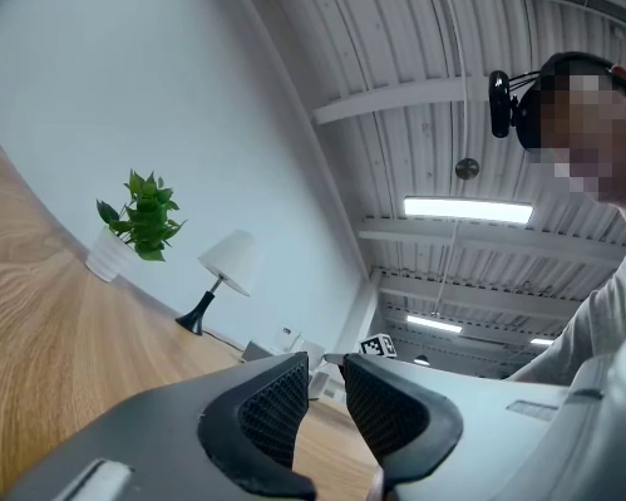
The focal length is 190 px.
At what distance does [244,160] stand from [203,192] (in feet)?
1.17

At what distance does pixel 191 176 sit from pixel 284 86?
1194 millimetres

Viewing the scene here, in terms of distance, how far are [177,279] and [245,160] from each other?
0.80m

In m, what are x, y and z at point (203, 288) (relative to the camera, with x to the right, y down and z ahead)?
(-0.599, 0.204, 0.953)

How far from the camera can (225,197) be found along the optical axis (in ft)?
3.35

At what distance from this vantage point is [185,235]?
2.753 feet

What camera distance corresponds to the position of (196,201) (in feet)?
2.87

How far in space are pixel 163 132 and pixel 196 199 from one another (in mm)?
355

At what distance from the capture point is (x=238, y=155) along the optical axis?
3.489 ft

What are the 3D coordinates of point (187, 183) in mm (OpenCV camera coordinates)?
(-615, -326, 813)

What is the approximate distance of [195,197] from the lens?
86.5 centimetres

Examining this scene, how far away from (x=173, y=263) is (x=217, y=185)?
0.47 metres

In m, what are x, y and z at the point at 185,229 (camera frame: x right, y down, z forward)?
(-0.631, -0.106, 0.838)

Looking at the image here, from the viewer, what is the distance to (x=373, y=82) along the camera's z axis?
118.5 cm

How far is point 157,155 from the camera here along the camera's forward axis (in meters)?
0.65

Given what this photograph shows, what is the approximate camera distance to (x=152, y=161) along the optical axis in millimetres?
630

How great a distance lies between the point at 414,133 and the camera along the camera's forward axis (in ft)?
4.71

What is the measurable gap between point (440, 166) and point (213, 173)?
1.93m
